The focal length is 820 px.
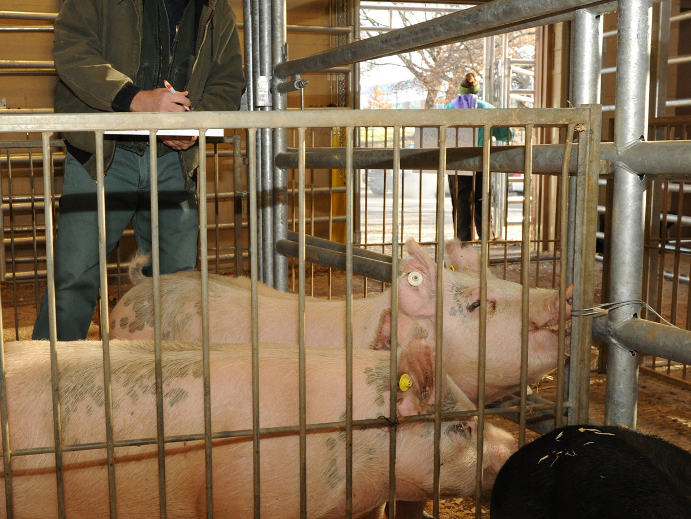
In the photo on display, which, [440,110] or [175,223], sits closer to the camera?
[440,110]

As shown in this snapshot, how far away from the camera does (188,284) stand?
281cm

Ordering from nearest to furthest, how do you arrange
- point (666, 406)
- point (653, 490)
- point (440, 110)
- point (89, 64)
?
point (653, 490)
point (440, 110)
point (89, 64)
point (666, 406)

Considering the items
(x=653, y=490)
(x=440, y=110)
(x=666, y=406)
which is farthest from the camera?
(x=666, y=406)

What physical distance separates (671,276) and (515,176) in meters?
11.8

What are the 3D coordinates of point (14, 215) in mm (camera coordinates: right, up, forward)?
(-3083, 414, 7640)

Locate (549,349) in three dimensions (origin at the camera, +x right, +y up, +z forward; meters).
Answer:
(0.59, -0.26, 2.37)

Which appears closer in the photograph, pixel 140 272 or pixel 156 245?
pixel 156 245

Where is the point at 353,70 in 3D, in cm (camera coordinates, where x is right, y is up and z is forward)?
(8, 186, 818)

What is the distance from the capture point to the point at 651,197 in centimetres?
441

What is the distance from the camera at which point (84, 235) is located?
288 cm

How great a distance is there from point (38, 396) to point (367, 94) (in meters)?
15.6

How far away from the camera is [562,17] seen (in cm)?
205

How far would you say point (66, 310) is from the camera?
113 inches

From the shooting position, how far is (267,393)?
1880 millimetres

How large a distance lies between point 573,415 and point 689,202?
10.6 m

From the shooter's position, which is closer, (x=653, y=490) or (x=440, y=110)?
(x=653, y=490)

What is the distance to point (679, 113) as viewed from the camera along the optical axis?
11167 mm

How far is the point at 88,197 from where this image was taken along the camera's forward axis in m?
2.92

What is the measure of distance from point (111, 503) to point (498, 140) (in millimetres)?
7612

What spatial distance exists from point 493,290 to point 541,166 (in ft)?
2.04

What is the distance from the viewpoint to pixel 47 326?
295 centimetres

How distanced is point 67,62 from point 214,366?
1479mm
